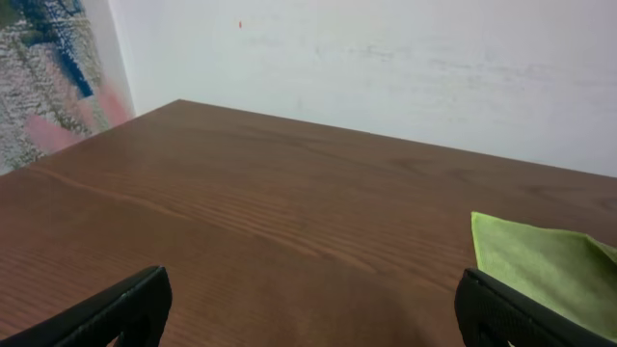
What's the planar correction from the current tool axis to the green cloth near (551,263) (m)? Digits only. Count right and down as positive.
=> (0.265, 0.167)
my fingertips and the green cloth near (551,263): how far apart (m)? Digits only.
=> 0.367
